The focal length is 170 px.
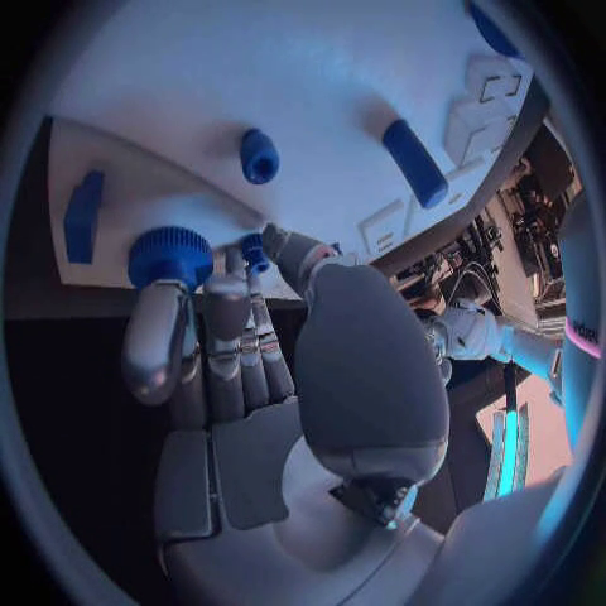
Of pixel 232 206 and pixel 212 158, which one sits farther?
pixel 232 206

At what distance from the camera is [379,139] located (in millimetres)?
67

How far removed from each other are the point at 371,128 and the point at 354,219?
0.092 metres

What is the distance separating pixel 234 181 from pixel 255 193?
15 millimetres

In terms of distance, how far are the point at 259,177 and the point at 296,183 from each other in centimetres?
3.7

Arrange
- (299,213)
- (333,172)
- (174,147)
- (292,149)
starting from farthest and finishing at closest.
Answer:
(299,213) > (333,172) > (292,149) > (174,147)

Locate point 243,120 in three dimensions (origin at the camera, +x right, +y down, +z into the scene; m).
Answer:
(-0.019, -0.051, 0.045)

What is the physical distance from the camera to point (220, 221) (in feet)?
0.293

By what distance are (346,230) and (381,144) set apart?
0.097m

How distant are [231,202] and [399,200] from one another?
15.3cm

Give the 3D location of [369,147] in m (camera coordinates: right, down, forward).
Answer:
(0.038, -0.066, 0.071)

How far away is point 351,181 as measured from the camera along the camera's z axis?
0.097 meters

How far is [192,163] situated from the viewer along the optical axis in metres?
0.050

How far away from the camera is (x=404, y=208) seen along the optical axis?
6.05 inches

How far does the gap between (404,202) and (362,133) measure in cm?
11.5

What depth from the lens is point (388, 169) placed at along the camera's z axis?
0.092m

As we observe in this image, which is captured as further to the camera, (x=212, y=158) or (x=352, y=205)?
(x=352, y=205)

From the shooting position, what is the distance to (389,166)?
0.089 meters

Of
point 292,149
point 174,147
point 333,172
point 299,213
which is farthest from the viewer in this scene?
point 299,213

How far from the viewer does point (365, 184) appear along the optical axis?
0.104 meters

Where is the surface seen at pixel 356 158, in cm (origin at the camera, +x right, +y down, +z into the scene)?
(3.2, -6.4, 7.8)

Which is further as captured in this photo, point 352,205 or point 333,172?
point 352,205

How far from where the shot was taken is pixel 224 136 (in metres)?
0.047
